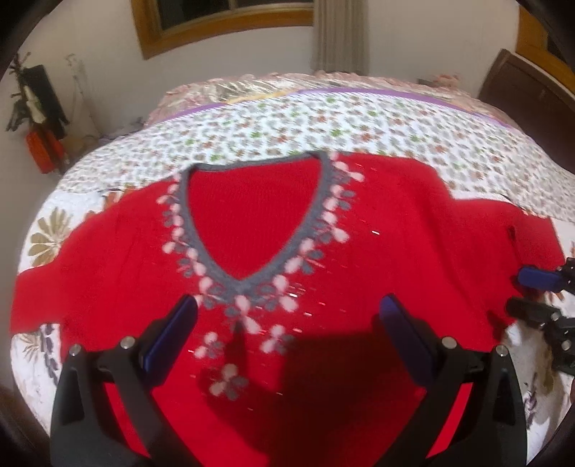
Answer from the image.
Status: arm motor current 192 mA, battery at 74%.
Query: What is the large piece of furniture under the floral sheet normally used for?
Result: Sleeping or resting
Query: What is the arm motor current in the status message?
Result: 192 mA
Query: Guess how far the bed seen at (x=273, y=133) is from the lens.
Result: 25.4 cm
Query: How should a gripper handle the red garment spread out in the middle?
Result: Pinch the fabric gently at an edge and lift it slowly so it doesn't snag or bunch up.
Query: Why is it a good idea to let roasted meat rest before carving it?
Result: Resting lets the juices settle back into the meat so it stays moist when cut.
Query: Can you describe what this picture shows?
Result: A red garment with a dark neckline and a floral trim is spread out on a flower-patterned sheet, with black gripper fingers in the foreground and wood-framed windows behind.
